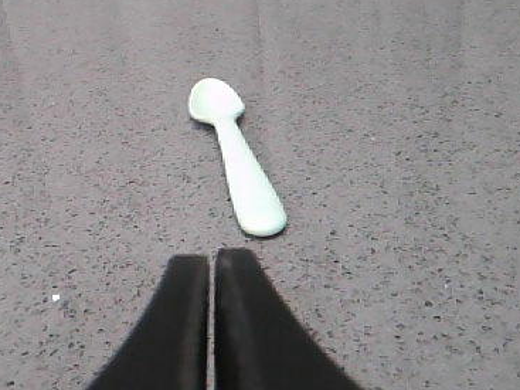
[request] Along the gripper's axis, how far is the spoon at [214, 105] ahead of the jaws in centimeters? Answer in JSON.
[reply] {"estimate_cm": 29.1}
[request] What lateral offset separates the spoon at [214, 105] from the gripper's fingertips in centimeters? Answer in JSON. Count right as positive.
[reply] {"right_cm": 1.0}
